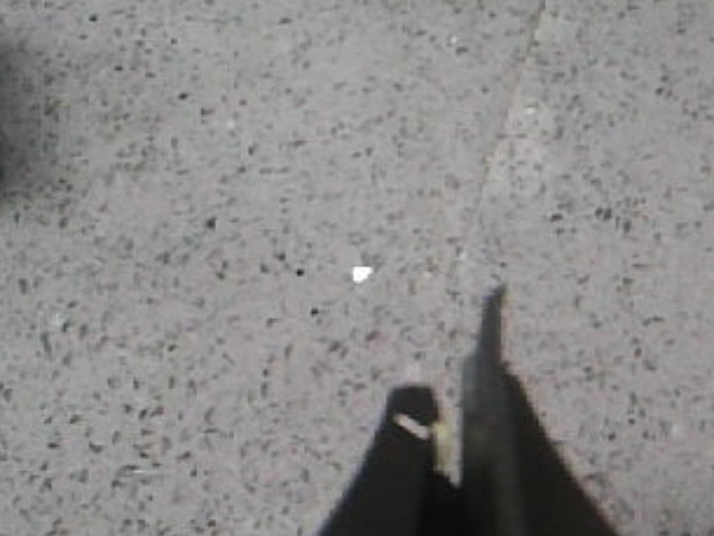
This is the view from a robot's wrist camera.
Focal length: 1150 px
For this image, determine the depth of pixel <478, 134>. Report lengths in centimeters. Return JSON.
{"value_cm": 27}

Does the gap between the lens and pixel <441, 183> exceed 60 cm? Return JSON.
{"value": false}

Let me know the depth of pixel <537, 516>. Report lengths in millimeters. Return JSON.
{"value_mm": 87}

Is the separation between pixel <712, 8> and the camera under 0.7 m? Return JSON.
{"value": true}

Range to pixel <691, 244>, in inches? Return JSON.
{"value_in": 10}

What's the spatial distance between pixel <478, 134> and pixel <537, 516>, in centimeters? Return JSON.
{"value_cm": 19}

